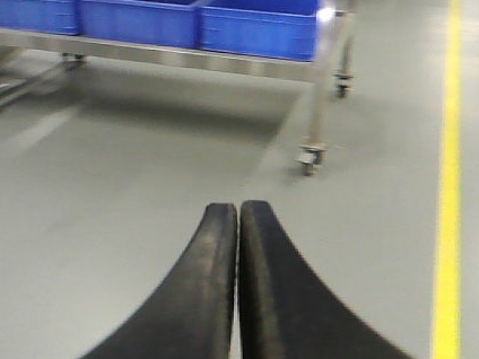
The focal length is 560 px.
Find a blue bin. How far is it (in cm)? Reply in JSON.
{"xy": [255, 23], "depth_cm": 193.9}
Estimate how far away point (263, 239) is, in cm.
9.7
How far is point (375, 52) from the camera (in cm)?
321.9
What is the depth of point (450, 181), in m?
1.948
